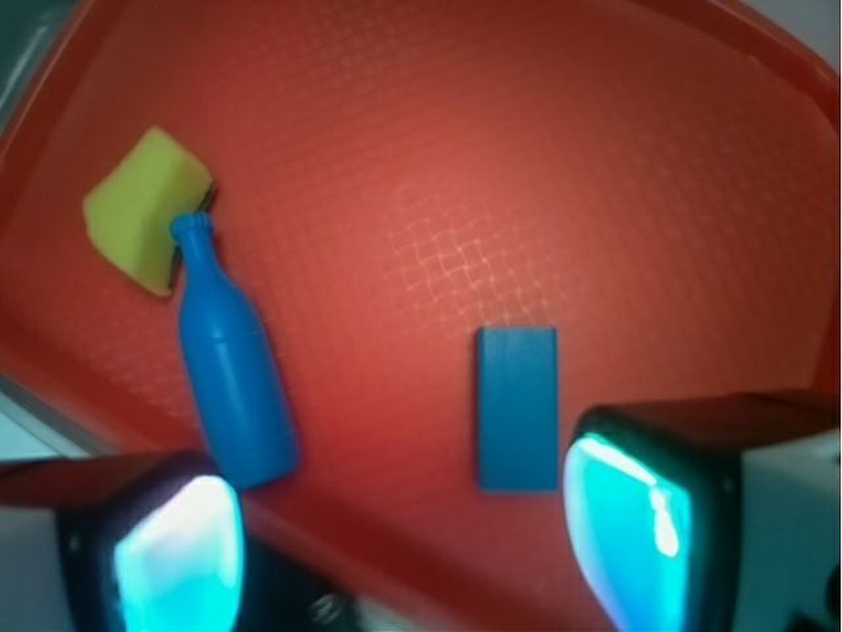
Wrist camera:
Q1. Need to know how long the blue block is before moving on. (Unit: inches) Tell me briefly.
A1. 2.5 inches end to end.

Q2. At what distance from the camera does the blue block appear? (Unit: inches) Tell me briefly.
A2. 6.6 inches from the camera.

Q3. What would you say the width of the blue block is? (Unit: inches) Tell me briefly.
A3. 1.2 inches

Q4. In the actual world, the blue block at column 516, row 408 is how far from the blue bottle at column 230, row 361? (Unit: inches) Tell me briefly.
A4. About 4.4 inches.

